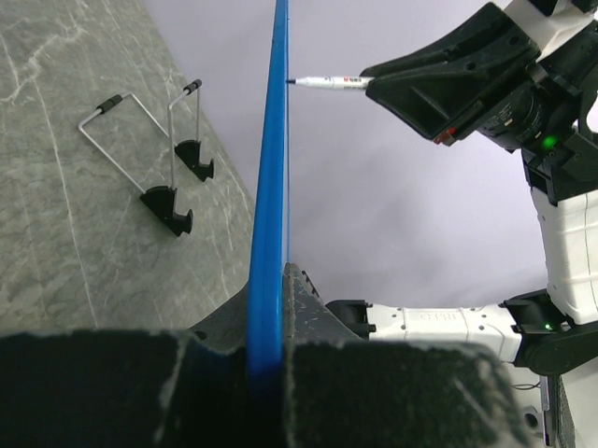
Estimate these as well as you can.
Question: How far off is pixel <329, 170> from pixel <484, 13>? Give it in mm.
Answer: around 484 mm

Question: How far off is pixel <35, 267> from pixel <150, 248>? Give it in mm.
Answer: around 139 mm

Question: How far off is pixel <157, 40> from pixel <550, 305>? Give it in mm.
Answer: around 798 mm

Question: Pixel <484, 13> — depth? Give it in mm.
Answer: around 286 mm

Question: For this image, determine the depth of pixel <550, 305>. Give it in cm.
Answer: around 47.4 cm

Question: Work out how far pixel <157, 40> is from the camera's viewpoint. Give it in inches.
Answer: around 27.8 in

